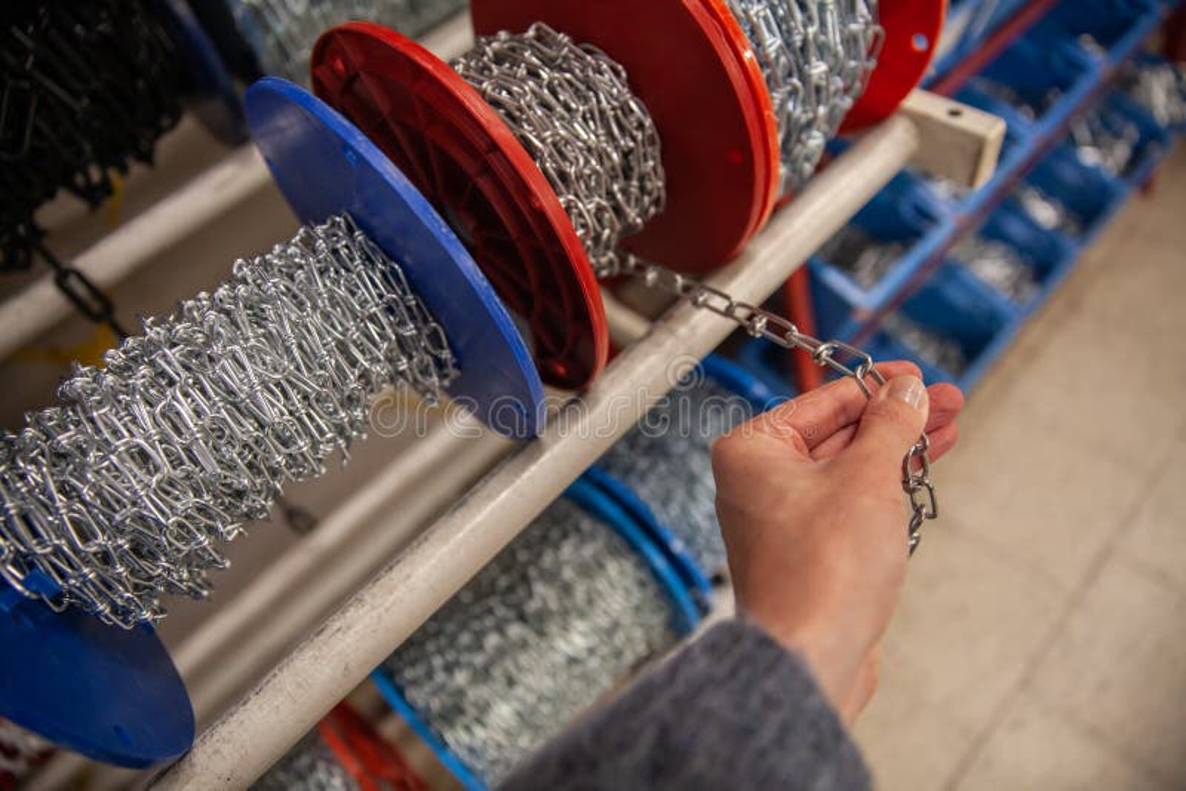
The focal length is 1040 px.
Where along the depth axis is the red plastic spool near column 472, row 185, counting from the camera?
49.5 cm
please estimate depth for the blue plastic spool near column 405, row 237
47.0 cm
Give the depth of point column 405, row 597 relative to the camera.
49.0 cm
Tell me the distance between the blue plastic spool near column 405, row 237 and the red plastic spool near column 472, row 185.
4.6 cm
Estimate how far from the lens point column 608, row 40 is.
51.8 cm
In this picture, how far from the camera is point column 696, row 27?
47.5 cm
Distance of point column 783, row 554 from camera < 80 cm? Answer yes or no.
yes
